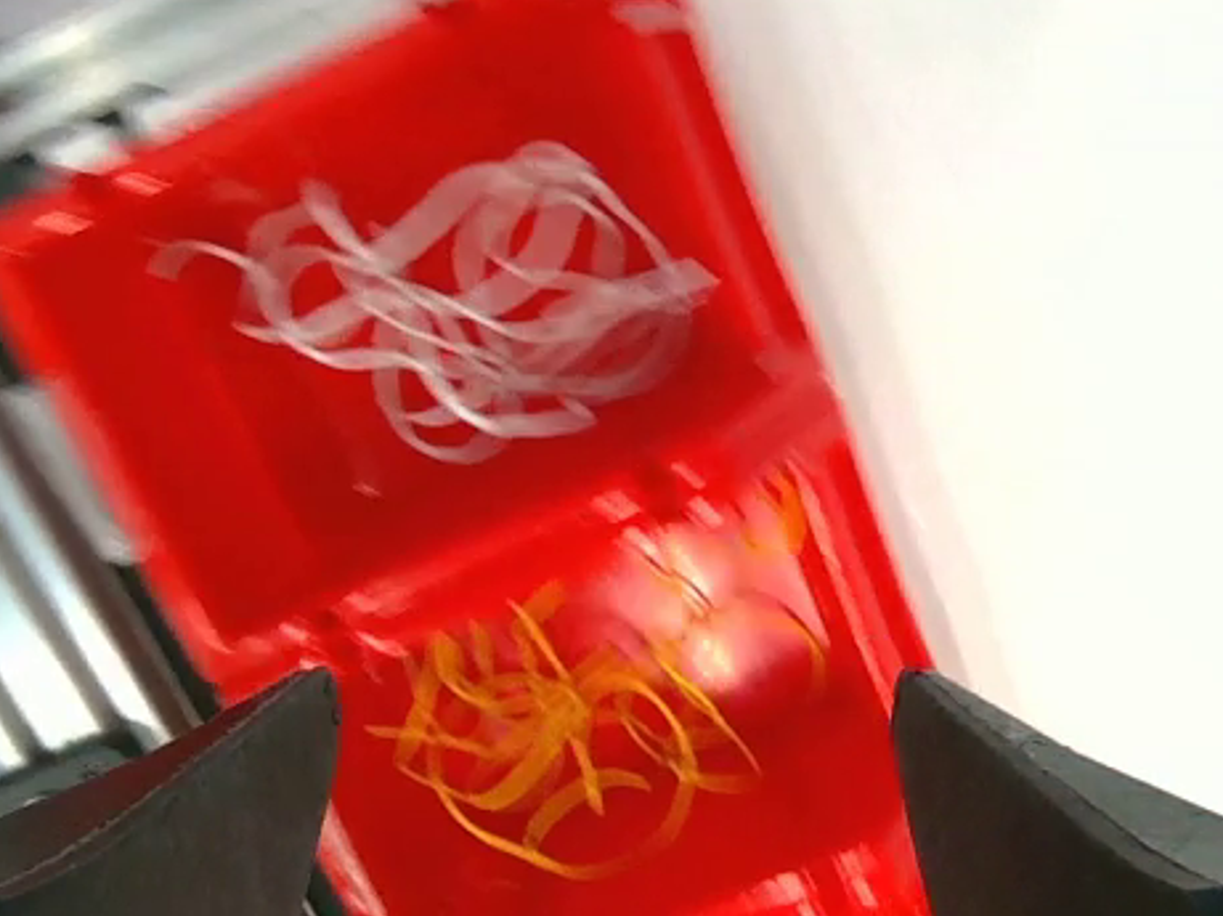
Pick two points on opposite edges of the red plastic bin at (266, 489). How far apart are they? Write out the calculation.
Actual span ≈ 16.8 cm
Edge pixels: (82, 437), (739, 172)
Span in the image = sqrt((739 - 82)^2 + (437 - 172)^2) = 708 px
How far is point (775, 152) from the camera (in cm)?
30.1
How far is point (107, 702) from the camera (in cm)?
33.8
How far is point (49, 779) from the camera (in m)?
0.342
